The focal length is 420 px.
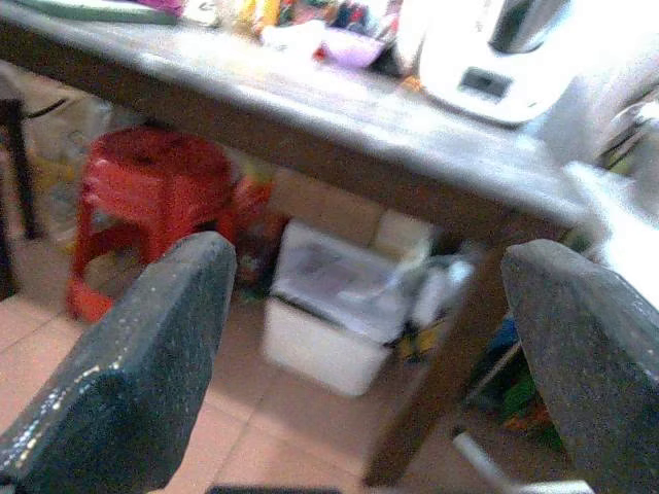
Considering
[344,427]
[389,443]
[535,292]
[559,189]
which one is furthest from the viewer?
[344,427]

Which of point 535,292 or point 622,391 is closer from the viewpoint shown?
point 622,391

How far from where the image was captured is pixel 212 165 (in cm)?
91.0

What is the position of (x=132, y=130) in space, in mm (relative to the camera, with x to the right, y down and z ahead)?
(-453, -256, 946)

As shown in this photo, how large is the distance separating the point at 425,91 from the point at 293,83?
0.38 metres

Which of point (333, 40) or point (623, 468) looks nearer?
point (623, 468)

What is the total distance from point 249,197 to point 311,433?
632 mm

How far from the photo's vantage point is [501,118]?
0.79m

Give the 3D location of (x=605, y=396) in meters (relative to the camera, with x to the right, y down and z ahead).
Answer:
(0.043, 0.024, 0.066)

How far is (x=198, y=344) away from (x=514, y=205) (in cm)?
49.4

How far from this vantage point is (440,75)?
0.82m

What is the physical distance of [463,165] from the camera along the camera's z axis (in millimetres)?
489

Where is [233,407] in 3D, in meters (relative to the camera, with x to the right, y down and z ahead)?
(-0.220, 0.366, 0.929)

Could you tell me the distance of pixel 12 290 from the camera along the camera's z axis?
39.98 inches

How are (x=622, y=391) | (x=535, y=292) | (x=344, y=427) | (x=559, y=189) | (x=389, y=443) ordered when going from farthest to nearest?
(x=344, y=427)
(x=389, y=443)
(x=559, y=189)
(x=535, y=292)
(x=622, y=391)

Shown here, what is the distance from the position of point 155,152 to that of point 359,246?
53.7 centimetres

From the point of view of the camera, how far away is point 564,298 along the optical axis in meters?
0.08

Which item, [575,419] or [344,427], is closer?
[575,419]

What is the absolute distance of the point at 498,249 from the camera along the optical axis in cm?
54.0

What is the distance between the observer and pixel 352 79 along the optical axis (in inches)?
31.72

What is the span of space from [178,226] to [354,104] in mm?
467

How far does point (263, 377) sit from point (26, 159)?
83.7 centimetres

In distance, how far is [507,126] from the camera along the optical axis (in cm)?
81.2
